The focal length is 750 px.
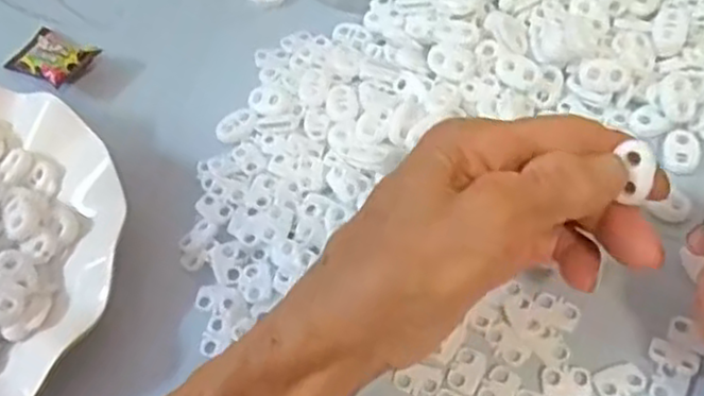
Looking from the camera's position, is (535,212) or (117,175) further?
(117,175)

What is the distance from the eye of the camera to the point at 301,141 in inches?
14.06

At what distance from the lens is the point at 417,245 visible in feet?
0.752

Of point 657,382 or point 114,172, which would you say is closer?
point 657,382

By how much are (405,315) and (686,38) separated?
21.9 centimetres

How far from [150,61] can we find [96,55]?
2.8 centimetres

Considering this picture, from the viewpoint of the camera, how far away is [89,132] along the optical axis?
0.349 metres

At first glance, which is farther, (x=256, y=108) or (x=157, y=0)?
(x=157, y=0)

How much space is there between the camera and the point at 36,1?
1.421 feet

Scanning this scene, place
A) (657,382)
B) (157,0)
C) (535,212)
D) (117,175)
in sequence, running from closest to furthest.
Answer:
(535,212)
(657,382)
(117,175)
(157,0)

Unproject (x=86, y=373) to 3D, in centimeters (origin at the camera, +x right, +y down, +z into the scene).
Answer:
(-11.2, 7.4, 31.5)

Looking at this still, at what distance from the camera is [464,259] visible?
0.229m

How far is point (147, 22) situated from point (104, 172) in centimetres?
12.3

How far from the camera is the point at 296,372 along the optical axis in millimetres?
238

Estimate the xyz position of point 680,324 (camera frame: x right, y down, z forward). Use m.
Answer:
(0.128, 0.049, 0.299)

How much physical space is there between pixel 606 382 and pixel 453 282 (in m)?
0.099

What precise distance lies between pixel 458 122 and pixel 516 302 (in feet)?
0.287

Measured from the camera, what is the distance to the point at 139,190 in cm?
34.1

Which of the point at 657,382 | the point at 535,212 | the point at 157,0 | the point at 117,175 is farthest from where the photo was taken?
the point at 157,0

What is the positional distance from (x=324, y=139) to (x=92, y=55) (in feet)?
0.451

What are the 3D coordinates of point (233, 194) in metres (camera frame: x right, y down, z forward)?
(-0.055, -0.001, 0.348)

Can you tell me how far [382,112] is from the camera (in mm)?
355

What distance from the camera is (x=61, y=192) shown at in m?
0.344
